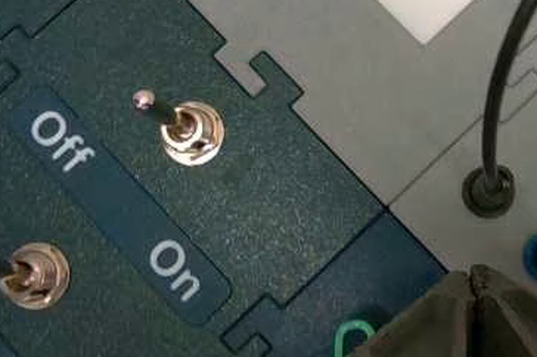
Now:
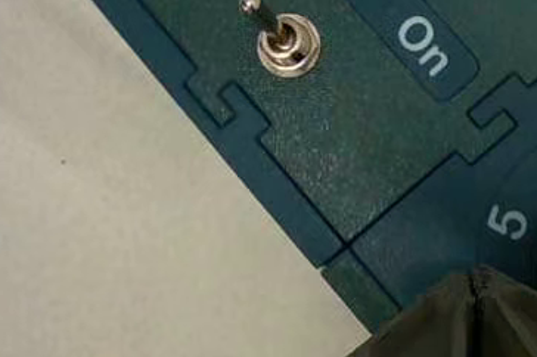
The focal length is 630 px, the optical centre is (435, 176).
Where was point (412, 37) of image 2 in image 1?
[163, 262]
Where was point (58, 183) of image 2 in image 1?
out of view
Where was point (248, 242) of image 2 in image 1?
out of view
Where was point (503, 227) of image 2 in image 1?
out of view
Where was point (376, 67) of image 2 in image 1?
[127, 294]
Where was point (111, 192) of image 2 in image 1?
out of view
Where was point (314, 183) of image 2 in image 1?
out of view
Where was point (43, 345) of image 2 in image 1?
out of view
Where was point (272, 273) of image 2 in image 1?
out of view
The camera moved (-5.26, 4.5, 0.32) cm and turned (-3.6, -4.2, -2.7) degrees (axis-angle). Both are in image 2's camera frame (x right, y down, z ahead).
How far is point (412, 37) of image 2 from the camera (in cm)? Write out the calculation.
In image 1: (163, 262)
Lens distortion: small
Without the rotation = (163, 262) rotated by (3.6, 4.2, 2.7) degrees = (215, 209)
Disparity in x = 215 - 412 = -197 px
Pixels from centre = 215 - 435 = -220 px
Depth = (focal length × move right - pixels from centre × move ahead) / disparity = (630 × (-5.26) - (-220) × 0.32) / (-197) = (-3313.8 - (-70.4)) / (-197) = -3243.4 / (-197) = 16.5 cm
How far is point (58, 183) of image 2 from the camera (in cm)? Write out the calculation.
In image 1: out of view, so can't triangulate
Estimated depth ≈ 25.6 cm
